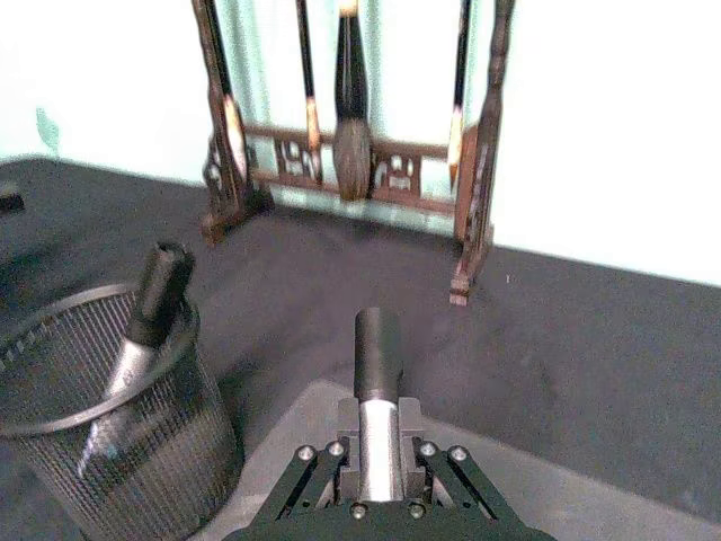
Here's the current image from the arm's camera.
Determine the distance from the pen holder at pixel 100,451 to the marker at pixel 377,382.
The distance is about 106 mm.
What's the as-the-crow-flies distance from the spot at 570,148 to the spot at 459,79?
Estimated: 114 mm.
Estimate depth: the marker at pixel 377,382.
Depth: 159 mm.
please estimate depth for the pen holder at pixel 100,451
163 mm from the camera.
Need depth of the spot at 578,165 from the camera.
It's roughly 347 mm from the lens.
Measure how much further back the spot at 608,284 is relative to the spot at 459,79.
56 mm.
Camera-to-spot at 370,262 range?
Somewhere near 401 mm.
